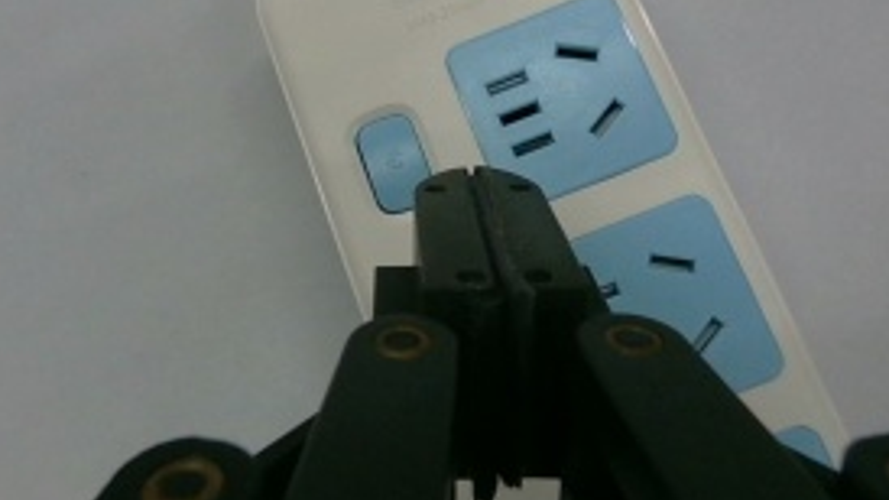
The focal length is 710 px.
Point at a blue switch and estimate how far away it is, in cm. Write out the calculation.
Location: (387, 141)
Opposite edges: (369, 172), (424, 154)
Size in pixels = √((424 − 369)² + (172 − 154)²) = 58 px
True size ≈ 1.1 cm
Depth = focal length × true size ÷ size in pixels = 710 × 1.1 ÷ 58 = 13.5 cm
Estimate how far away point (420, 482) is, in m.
0.053
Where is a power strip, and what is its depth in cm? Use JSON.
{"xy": [465, 43], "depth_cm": 13.6}
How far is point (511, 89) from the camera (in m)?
0.133
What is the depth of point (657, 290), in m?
0.125
